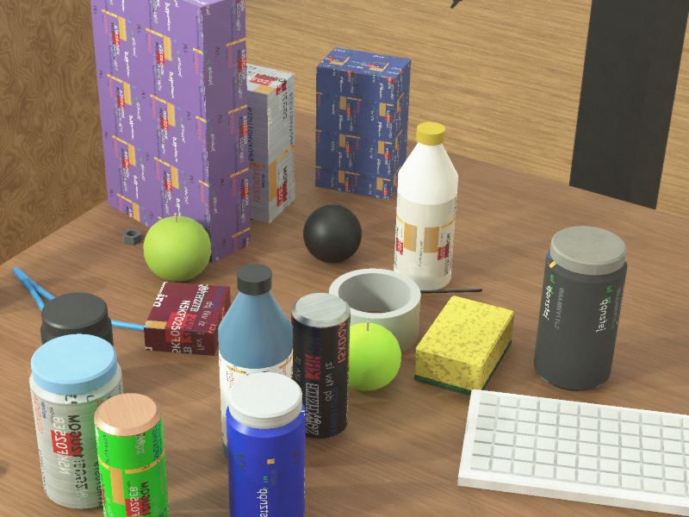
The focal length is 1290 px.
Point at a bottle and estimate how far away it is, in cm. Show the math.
Location: (426, 211)
Edges: (422, 290), (430, 123)
Size in pixels = √((430 - 422)² + (290 - 123)²) = 167 px
Real size ≈ 18.8 cm
Depth = focal length · real size / size in pixels = 1290 · 18.8 / 167 = 145.2 cm
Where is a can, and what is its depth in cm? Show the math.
Location: (322, 362)
Edges: (320, 293), (320, 439)
Size in pixels = 439 - 293 = 146 px
Real size ≈ 13.9 cm
Depth = focal length · real size / size in pixels = 1290 · 13.9 / 146 = 122.8 cm
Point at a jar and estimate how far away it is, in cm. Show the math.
Location: (580, 308)
Edges: (568, 390), (591, 227)
Size in pixels = √((591 - 568)² + (390 - 227)²) = 165 px
Real size ≈ 16.2 cm
Depth = focal length · real size / size in pixels = 1290 · 16.2 / 165 = 126.7 cm
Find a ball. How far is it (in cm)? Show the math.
Location: (332, 233)
Edges: (311, 213), (352, 254)
Size in pixels = √((352 - 311)² + (254 - 213)²) = 58 px
Real size ≈ 6.5 cm
Depth = focal length · real size / size in pixels = 1290 · 6.5 / 58 = 144.6 cm
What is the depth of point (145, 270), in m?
1.445
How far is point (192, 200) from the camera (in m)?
1.442
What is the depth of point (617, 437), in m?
1.184
